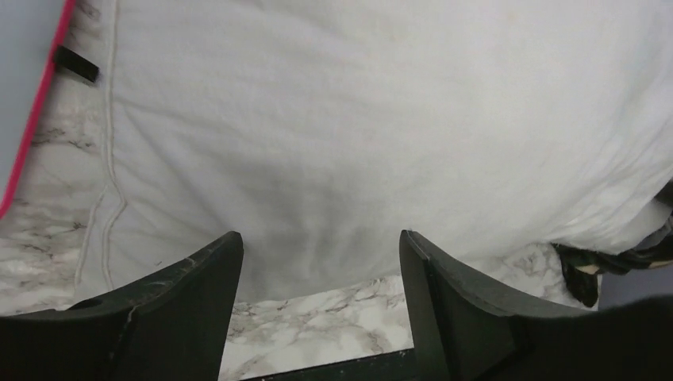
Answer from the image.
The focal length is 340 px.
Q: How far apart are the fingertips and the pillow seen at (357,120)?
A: 0.054 metres.
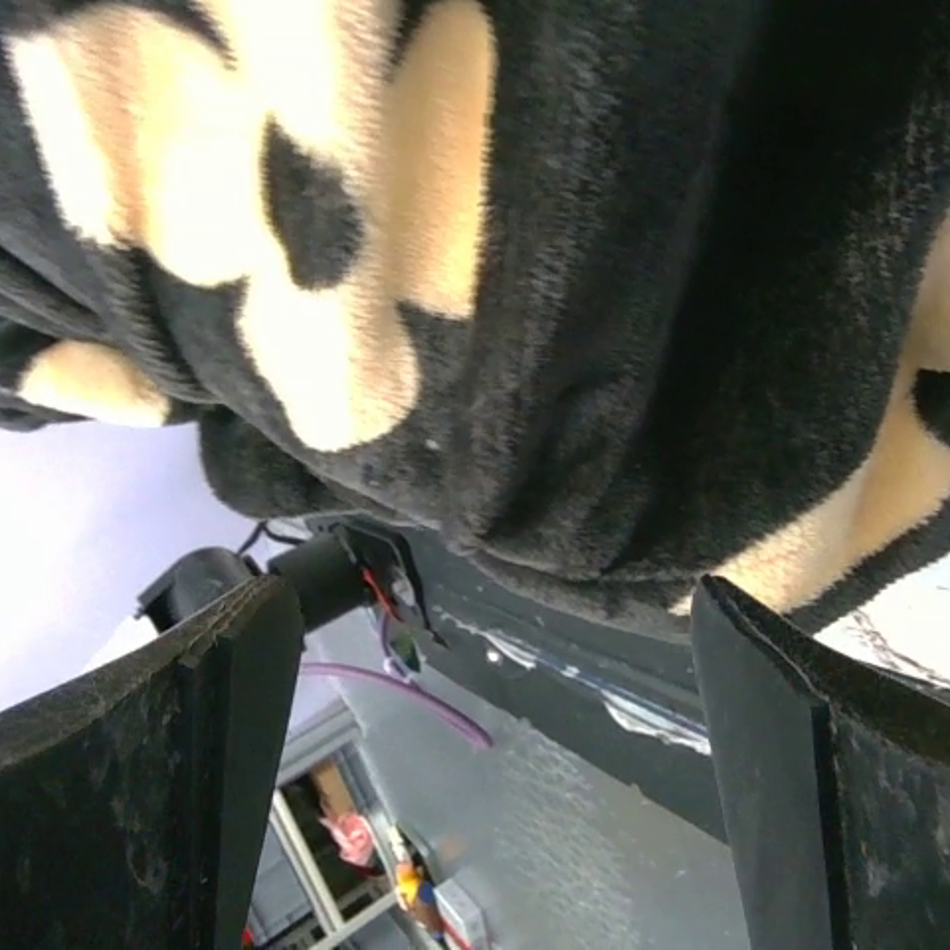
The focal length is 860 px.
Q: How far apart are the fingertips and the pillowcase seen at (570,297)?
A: 0.051 metres.
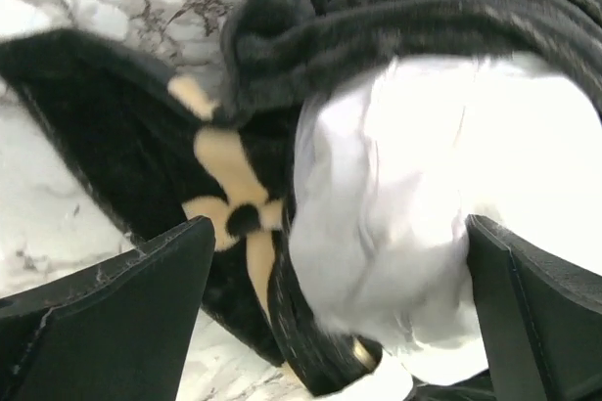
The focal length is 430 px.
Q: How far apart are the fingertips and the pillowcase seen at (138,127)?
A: 0.174 metres.
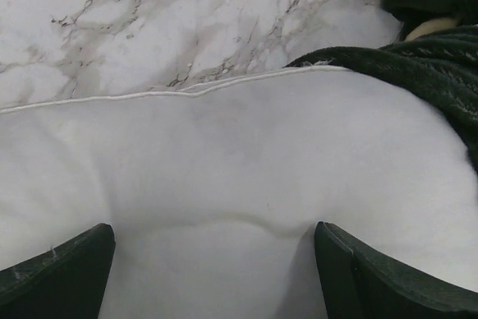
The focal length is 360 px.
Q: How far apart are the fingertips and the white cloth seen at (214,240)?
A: 0.005 metres.
